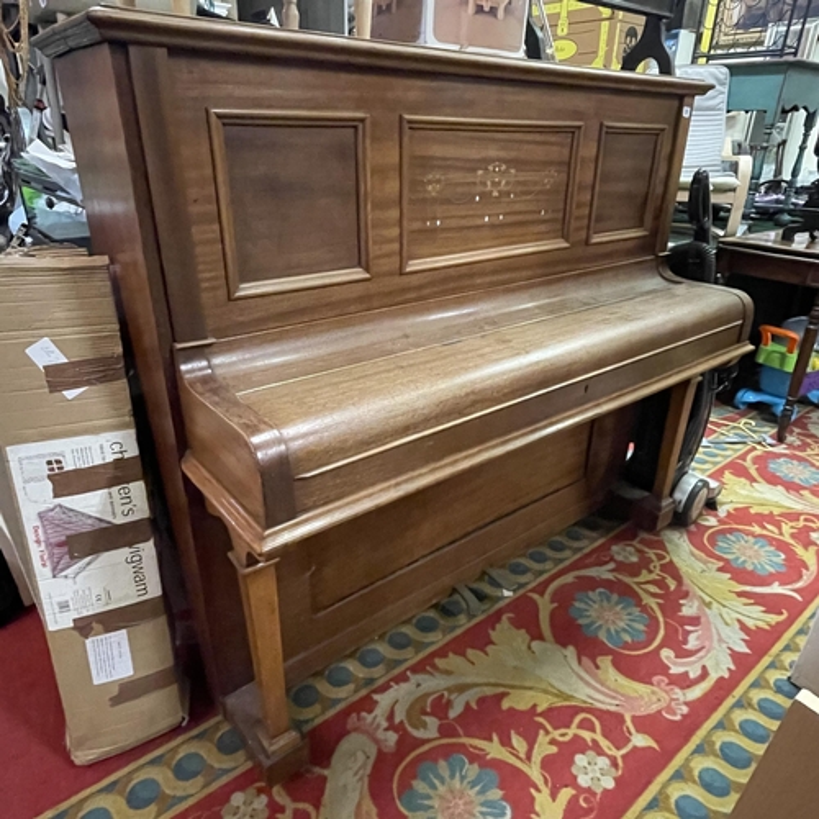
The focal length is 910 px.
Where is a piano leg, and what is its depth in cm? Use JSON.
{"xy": [269, 680], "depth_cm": 202.0}
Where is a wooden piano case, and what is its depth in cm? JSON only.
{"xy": [379, 312], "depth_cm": 209.1}
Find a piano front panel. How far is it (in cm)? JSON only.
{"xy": [382, 182], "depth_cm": 200.2}
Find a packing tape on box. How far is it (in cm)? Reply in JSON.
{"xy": [95, 477], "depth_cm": 195.8}
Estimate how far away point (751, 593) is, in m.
2.79
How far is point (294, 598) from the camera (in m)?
2.24
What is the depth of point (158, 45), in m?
1.63
